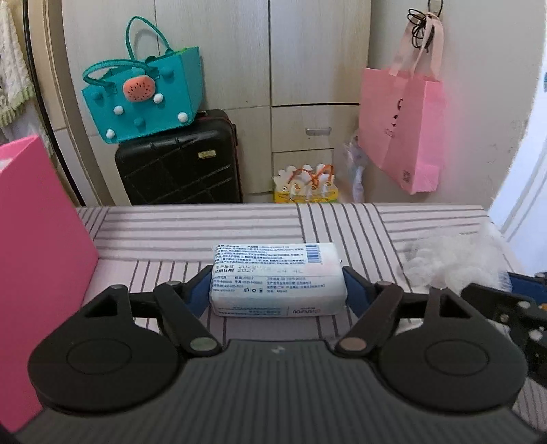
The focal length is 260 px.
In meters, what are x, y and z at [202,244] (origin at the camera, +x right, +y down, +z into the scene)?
(-0.056, 0.025, 0.186)

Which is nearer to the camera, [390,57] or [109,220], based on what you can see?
[109,220]

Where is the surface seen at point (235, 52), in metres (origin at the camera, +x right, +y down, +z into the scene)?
(-0.127, -0.497, 0.681)

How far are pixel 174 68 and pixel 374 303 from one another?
2.117 feet

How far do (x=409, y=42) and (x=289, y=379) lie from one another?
689 millimetres

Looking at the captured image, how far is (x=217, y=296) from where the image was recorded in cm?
13.2

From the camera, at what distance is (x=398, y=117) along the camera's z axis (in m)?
0.532

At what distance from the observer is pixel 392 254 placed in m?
0.180

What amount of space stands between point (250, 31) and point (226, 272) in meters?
0.776

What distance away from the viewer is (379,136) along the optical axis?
2.063 ft

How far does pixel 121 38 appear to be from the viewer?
21.79 inches

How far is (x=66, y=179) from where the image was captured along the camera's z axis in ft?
3.108

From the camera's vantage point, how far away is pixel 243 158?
3.109ft

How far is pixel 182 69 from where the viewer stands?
1.725ft

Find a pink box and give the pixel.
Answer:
(38,273)

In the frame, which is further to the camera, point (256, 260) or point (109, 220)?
point (109, 220)

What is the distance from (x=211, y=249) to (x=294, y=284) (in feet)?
0.245

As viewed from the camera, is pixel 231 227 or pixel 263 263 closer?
pixel 263 263
